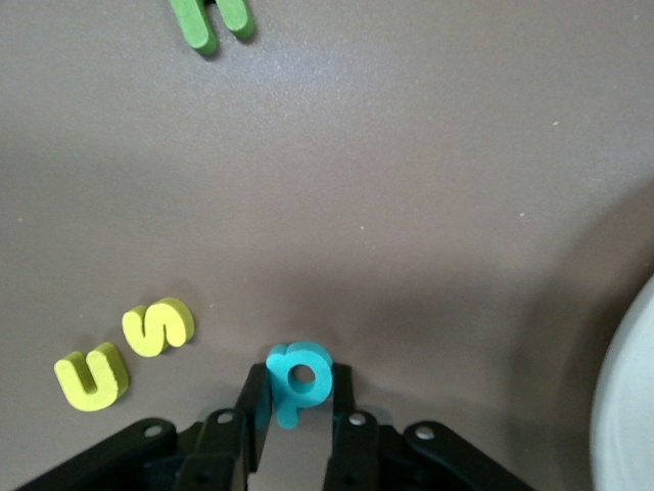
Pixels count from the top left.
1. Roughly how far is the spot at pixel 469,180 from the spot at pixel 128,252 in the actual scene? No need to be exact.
roughly 0.13 m
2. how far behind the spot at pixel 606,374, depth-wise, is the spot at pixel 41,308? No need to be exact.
roughly 0.04 m
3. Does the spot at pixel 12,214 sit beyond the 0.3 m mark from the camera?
no
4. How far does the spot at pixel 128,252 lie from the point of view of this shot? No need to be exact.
roughly 0.16 m
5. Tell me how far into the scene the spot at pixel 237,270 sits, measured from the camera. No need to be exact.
roughly 0.15 m
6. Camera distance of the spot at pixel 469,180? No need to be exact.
roughly 0.14 m
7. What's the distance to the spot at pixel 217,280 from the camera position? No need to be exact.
roughly 0.15 m
